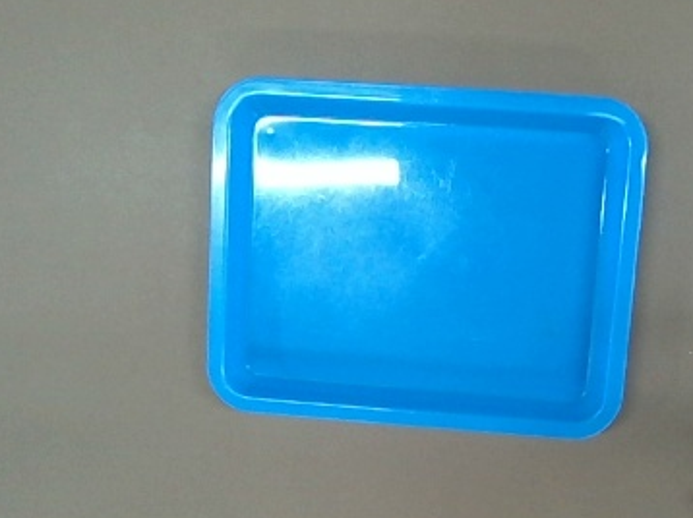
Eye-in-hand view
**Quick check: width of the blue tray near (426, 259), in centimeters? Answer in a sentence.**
The blue tray near (426, 259) is approximately 33.7 centimeters in width.

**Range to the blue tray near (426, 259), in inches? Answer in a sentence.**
The depth of the blue tray near (426, 259) is 24.2 inches.

